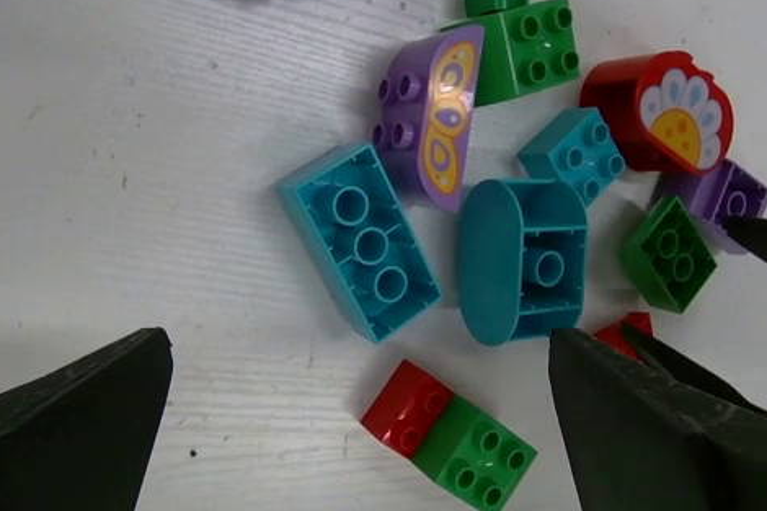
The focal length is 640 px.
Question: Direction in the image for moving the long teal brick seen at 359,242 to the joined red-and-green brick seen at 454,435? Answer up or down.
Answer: Down.

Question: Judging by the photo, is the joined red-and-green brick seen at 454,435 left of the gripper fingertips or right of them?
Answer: Right.

